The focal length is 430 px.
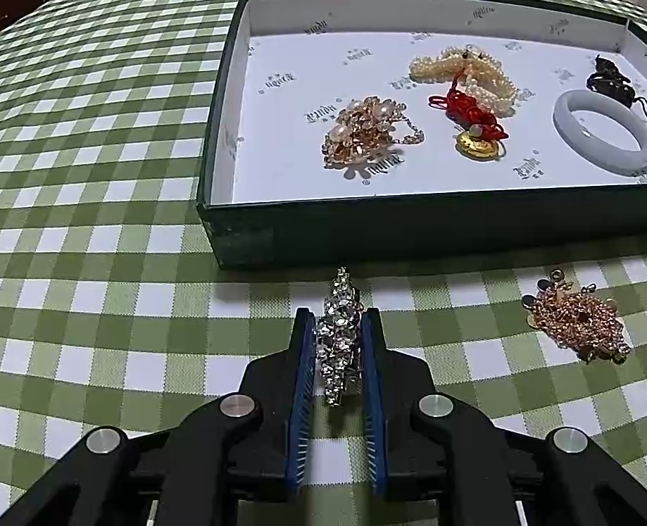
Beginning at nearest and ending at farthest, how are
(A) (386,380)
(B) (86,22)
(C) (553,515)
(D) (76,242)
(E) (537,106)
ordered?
(C) (553,515)
(A) (386,380)
(D) (76,242)
(E) (537,106)
(B) (86,22)

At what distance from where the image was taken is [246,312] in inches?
5.81

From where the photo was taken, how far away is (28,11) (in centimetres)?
136.2

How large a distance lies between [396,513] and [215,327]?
83 millimetres

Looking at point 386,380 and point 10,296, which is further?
point 10,296

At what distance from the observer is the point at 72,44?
0.286 m

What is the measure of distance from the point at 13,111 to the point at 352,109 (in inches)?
9.06

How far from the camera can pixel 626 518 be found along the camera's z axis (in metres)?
0.050

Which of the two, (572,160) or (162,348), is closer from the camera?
(162,348)

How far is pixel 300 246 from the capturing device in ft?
0.479

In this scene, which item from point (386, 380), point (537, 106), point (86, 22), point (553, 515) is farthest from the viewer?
point (86, 22)

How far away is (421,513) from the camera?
0.107 meters

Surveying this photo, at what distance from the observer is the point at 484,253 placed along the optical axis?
0.531 ft

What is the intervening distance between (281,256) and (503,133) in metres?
0.127

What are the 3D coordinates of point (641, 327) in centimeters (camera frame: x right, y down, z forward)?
(12.6, 3.0, 13.9)

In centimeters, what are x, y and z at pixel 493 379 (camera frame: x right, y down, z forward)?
(5.5, 3.9, 13.2)

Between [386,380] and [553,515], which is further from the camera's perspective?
[386,380]

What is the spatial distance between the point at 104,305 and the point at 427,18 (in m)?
0.276

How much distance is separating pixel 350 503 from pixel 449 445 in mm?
55

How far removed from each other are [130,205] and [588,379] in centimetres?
19.5

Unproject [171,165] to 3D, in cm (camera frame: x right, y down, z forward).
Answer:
(-7.2, -4.5, 19.2)

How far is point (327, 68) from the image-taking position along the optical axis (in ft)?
0.789

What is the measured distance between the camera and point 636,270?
6.10 inches
